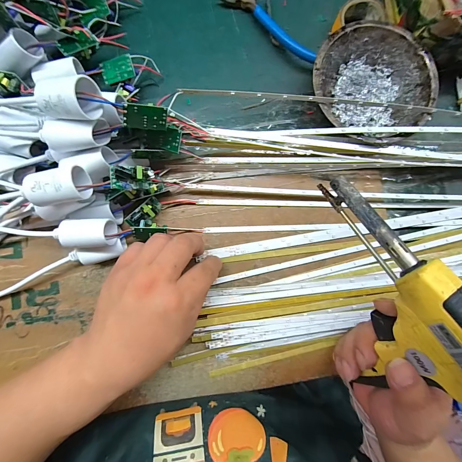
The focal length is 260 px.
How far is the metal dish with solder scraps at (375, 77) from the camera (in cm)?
28.3
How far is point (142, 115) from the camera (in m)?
0.22
